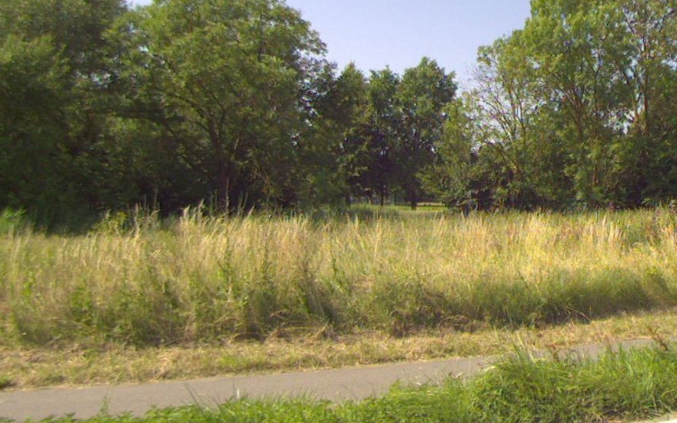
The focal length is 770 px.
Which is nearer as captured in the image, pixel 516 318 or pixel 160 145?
pixel 516 318

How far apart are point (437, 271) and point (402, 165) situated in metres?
63.8

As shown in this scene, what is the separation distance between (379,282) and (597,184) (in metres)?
42.5

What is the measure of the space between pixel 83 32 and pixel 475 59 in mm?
23246

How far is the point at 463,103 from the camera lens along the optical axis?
45447 millimetres

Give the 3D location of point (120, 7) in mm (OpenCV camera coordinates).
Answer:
(-12383, -11399, 46823)

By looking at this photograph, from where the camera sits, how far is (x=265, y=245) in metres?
9.96

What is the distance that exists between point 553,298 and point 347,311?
293cm

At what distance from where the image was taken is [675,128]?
4283 cm

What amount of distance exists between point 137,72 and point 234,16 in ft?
29.6

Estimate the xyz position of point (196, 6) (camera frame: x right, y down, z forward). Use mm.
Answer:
(-7209, -10244, 41376)

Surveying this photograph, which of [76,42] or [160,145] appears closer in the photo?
[76,42]

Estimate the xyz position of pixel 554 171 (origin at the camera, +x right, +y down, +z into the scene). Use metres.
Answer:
(14.50, -2.56, 50.05)

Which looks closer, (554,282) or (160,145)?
(554,282)

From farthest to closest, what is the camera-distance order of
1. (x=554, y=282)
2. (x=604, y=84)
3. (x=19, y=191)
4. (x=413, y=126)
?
(x=413, y=126), (x=604, y=84), (x=19, y=191), (x=554, y=282)

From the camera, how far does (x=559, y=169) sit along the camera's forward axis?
1968 inches

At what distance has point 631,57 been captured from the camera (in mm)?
53063

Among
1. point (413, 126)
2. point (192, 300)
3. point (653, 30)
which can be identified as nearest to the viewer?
point (192, 300)

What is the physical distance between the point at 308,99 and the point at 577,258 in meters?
37.6

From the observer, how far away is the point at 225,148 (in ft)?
140

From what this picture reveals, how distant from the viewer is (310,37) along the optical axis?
154ft

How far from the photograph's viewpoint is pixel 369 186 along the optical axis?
8034 centimetres

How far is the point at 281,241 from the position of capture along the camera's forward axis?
9989 millimetres
